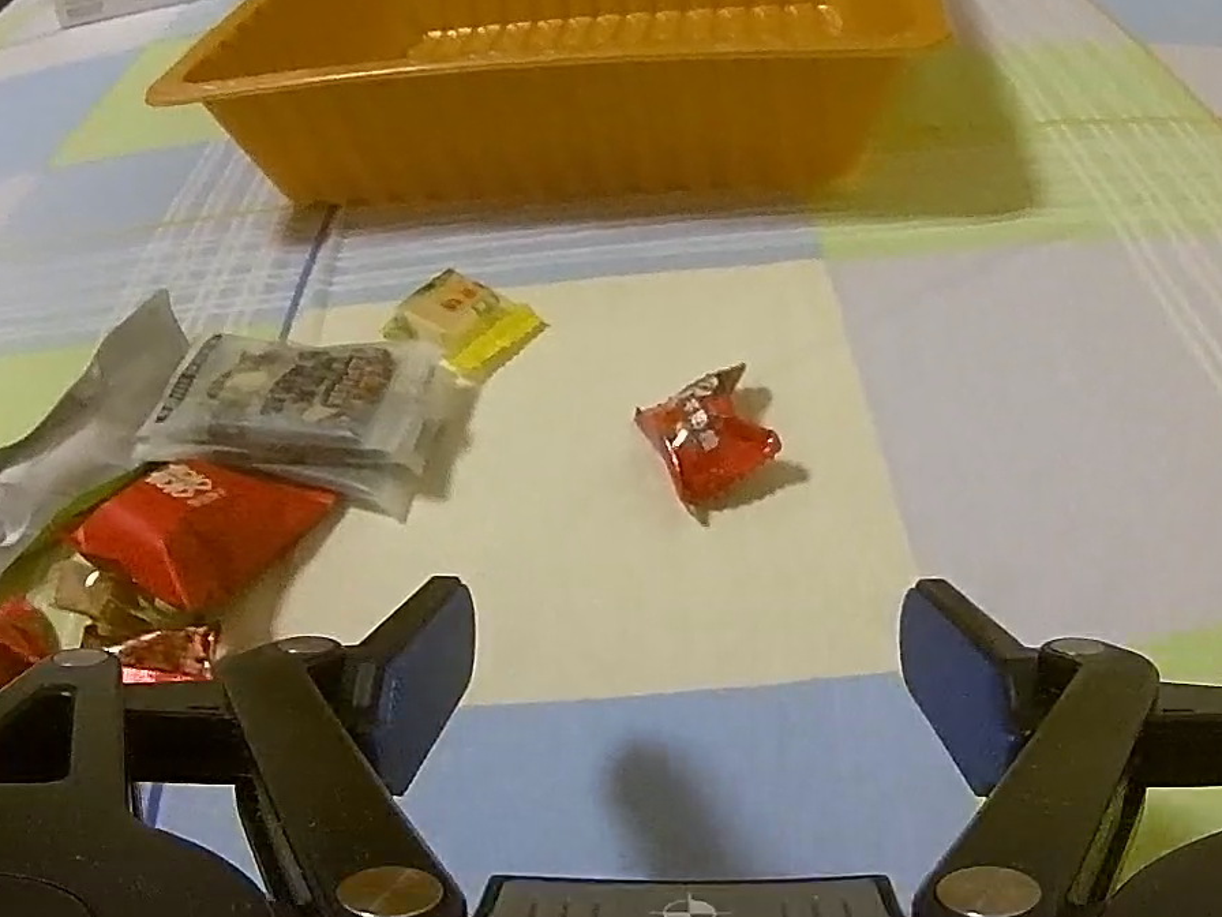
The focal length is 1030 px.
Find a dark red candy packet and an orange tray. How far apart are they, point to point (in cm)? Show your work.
Dark red candy packet: at (701, 434), depth ≈ 23.5 cm
Orange tray: at (671, 15), depth ≈ 46.1 cm
Gap in the image plane ≈ 17.7 cm
Depth gap = 46.1 - 23.5 = 22.6 cm
Straight-line distance = √(gap in the image plane² + depth gap²) = √(17.7² + 22.6²) = 28.7 cm
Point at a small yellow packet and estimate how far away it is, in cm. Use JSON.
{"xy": [452, 311], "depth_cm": 28.6}
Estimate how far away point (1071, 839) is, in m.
0.062
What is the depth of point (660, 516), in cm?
23.8
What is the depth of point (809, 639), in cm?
20.8
